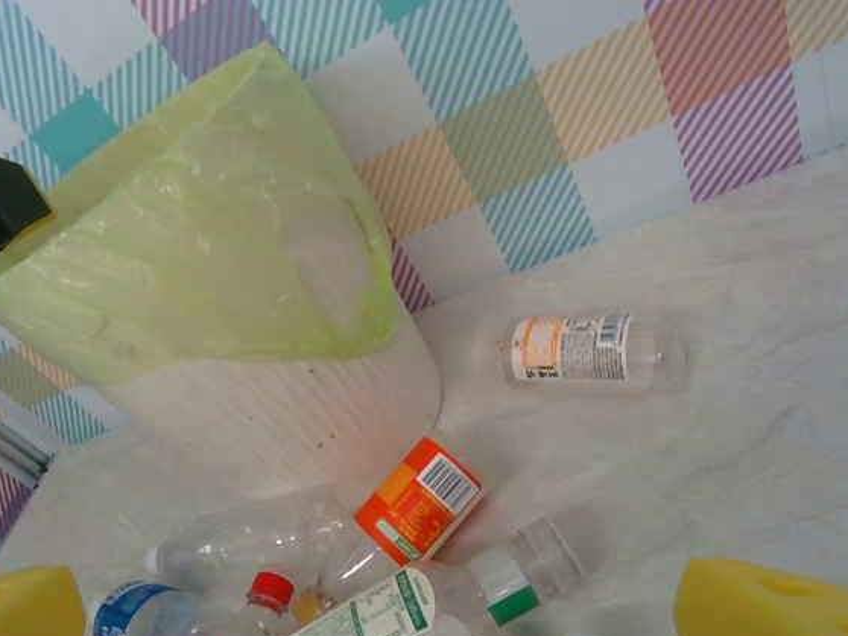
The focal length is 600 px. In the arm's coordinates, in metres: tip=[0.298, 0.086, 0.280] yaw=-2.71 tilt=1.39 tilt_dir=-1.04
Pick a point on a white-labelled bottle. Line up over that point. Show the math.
White-labelled bottle: at (619, 353)
Going straight down, the gripper lands: below the picture
Gap right in the picture ~ 0.066 m
Gap up in the picture ~ 0.261 m
Picture right, in the arm's axes = (cos(yaw), sin(yaw)) = (cos(-2.71), sin(-2.71)) = (-0.908, -0.418)
Picture up, in the arm's axes = (-sin(yaw), cos(yaw)) = (0.418, -0.908)
Move = gap right * picture right + gap up * picture up = 0.066 * (-0.908, -0.418) + 0.261 * (0.418, -0.908) = (0.049, -0.265) m
New position = tip + move = (0.298, 0.086) + (0.049, -0.265) = (0.347, -0.179) m
Distance to move = sqrt(0.049**2 + (-0.265)**2) = 0.269 m
Lined up before moving (within 0.02 m)? 0.269 >= 0.02, so no
